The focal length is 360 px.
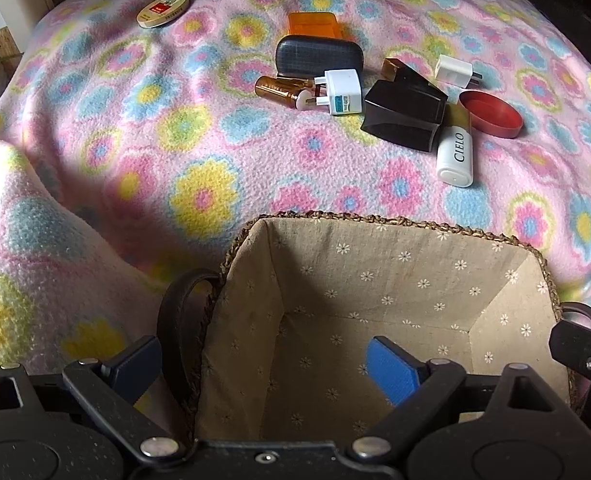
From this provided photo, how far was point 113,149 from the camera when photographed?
11.25 inches

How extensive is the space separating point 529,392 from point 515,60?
0.48 metres

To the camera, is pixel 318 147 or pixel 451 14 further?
pixel 451 14

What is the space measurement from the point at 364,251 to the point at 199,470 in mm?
217

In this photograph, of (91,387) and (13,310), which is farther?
(13,310)

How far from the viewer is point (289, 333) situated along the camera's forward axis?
284 millimetres

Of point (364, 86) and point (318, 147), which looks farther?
point (364, 86)

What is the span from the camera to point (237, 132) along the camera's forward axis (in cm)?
28.1

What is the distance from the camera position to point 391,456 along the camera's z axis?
56 mm

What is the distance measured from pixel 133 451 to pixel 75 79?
42.2 centimetres

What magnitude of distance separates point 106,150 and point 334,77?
0.700 feet

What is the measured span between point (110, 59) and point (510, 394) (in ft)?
1.54

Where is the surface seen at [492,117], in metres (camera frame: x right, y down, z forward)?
(0.216, -0.134, 0.334)

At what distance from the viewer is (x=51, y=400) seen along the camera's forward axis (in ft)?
0.24

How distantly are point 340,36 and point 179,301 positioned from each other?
1.159 ft

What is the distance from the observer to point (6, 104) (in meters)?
0.33

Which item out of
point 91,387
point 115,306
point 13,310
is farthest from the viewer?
point 115,306

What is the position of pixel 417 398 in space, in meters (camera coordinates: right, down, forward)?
(0.030, 0.037, 0.076)

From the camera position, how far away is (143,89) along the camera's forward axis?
0.32 meters

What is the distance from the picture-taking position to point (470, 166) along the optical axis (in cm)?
25.6

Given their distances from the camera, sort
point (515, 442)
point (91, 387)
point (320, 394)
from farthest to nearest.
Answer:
point (320, 394) → point (91, 387) → point (515, 442)

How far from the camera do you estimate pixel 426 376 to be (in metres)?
0.10

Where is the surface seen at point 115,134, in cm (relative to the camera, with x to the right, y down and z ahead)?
(-16.6, -10.1, 29.5)
